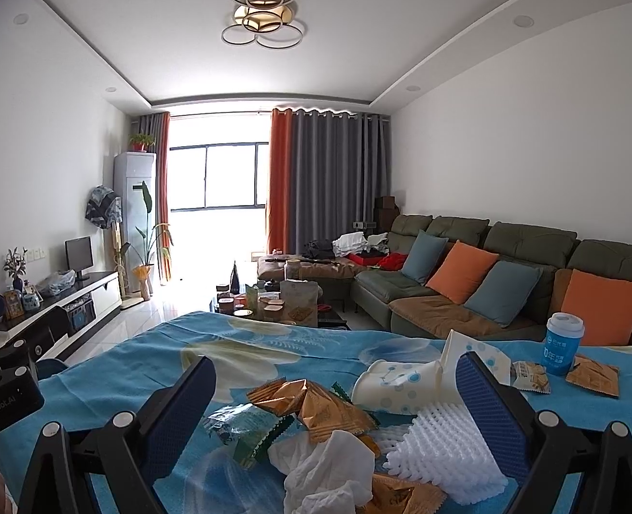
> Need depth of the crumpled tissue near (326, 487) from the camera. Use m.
0.131 meters.
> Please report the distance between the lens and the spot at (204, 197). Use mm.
About 3736 millimeters from the camera.
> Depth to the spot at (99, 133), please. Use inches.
Close to 95.1 inches.
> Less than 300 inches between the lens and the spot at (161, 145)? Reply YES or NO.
YES
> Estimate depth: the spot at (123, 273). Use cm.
273.9 centimeters.
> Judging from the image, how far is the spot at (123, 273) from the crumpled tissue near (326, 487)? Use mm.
Looks like 3352 millimeters.
